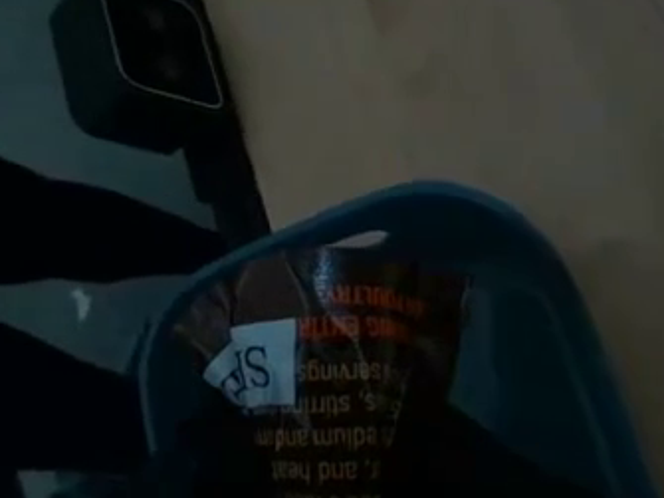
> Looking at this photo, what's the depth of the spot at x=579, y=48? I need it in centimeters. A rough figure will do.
17 cm
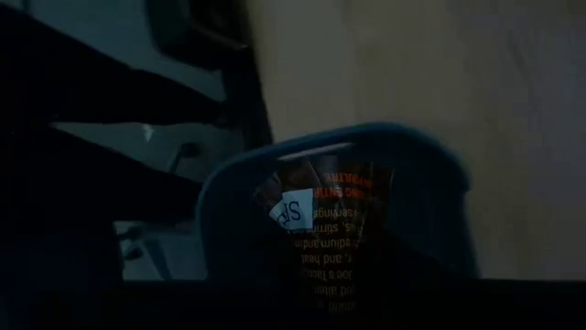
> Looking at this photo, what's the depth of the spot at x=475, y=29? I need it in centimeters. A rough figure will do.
13 cm
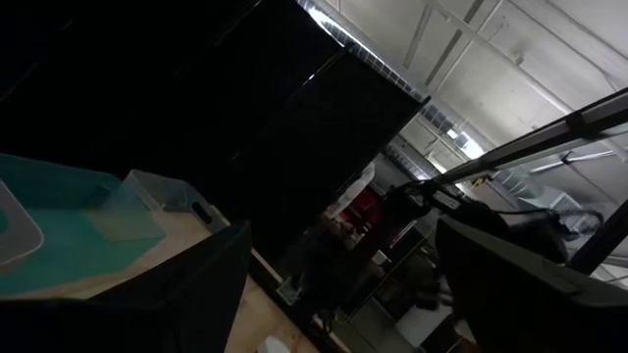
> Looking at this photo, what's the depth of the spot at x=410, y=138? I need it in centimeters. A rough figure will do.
483 cm
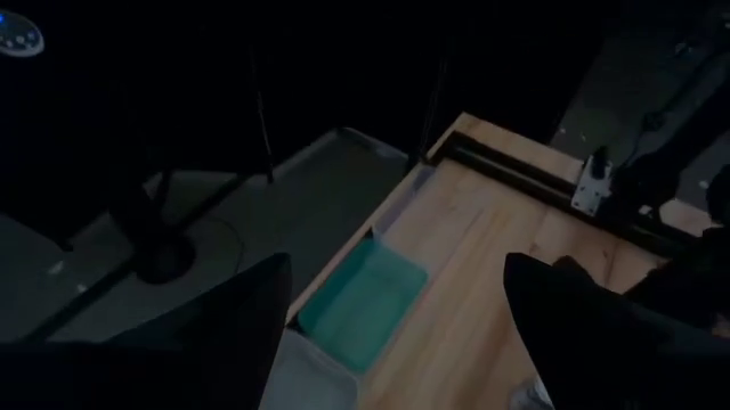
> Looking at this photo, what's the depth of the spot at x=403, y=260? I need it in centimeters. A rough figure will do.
61 cm
